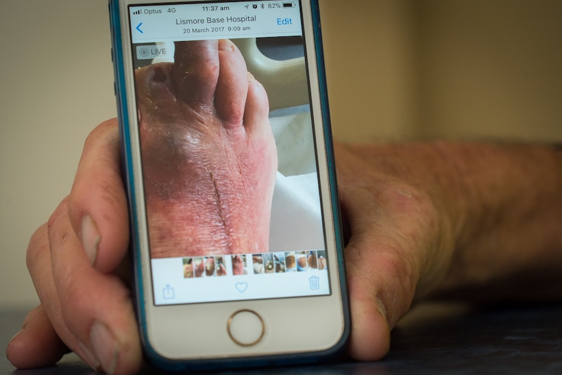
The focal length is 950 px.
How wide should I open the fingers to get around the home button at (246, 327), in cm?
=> 1.1cm
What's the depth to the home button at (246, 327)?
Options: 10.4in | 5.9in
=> 10.4in
